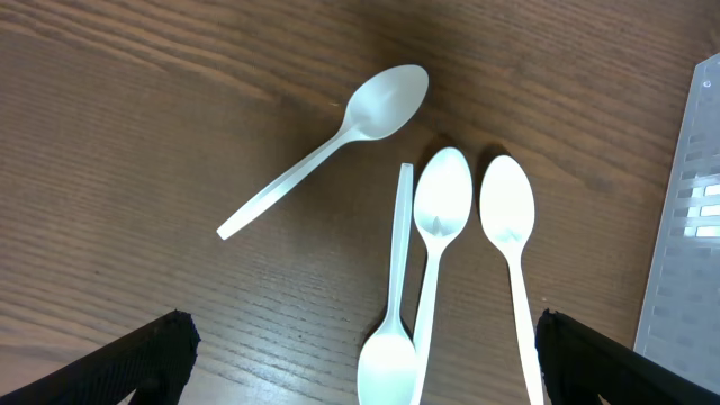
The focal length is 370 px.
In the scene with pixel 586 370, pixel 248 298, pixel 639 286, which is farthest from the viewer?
pixel 639 286

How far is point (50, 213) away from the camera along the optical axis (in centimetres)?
22.8

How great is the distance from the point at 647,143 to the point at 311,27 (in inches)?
10.03

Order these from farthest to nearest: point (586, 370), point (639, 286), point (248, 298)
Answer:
point (639, 286) → point (248, 298) → point (586, 370)

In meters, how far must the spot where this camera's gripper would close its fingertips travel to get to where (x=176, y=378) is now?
0.045

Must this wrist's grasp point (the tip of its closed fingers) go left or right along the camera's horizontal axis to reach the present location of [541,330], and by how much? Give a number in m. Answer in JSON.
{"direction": "right", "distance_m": 0.047}

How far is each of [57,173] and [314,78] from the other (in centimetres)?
17.5

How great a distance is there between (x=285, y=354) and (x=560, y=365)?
0.186 m

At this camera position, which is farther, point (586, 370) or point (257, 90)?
point (257, 90)

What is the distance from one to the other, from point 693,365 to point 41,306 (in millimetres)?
398

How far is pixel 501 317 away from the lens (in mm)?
244

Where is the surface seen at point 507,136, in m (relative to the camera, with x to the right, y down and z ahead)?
(0.102, -0.046, 0.255)

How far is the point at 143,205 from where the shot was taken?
0.233 meters

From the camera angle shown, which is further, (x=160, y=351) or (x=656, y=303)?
(x=656, y=303)

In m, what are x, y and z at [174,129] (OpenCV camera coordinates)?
(-0.123, -0.048, 0.238)

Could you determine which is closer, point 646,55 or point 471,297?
point 471,297

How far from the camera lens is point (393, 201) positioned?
0.804 ft

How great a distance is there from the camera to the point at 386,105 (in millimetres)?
239

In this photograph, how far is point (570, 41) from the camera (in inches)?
10.40

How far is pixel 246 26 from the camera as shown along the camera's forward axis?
0.247m

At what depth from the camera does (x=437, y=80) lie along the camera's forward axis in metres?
0.254

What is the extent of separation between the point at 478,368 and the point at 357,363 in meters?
0.081

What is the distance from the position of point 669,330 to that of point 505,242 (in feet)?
0.391

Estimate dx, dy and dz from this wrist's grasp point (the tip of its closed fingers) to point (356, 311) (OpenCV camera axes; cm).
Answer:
(-0.3, 3.6, 14.2)

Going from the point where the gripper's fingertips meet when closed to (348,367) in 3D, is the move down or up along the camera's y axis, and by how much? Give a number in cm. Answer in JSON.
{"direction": "down", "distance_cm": 7.2}

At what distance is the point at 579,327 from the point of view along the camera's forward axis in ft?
0.266

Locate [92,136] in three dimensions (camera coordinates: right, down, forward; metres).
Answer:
(-0.174, -0.043, 0.234)
